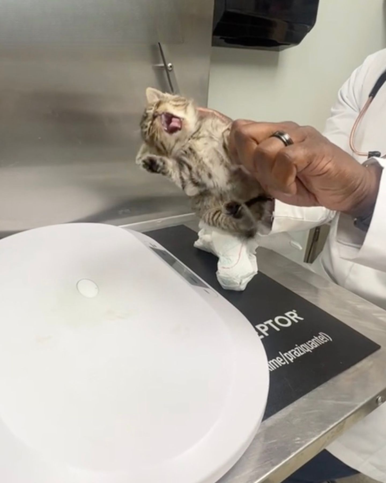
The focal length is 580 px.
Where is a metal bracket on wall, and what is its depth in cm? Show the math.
Position in the image: (168, 69)
Edges: (159, 42), (175, 93)
Apparent span = √((175 - 159)² + (93 - 42)²) = 53 px
True span ≈ 7.8 cm
Distance from the camera = focal length × true span / apparent span = 580 × 7.8 / 53 = 85.4 cm
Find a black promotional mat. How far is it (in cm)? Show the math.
Position in the image: (279, 326)
Edges: (161, 229), (337, 374)
Apparent span = √((337 - 161)² + (374 - 229)²) = 228 px
True span ≈ 26.6 cm
Distance from the camera = focal length × true span / apparent span = 580 × 26.6 / 228 = 67.7 cm
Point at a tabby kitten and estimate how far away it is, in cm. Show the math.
Position in the image: (200, 163)
Edges: (147, 89), (256, 230)
Apparent span = √((256 - 147)² + (230 - 89)²) = 178 px
True span ≈ 18.3 cm
Distance from the camera = focal length × true span / apparent span = 580 × 18.3 / 178 = 59.6 cm
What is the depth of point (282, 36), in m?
0.92
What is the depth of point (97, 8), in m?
0.75
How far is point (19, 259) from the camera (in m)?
0.62
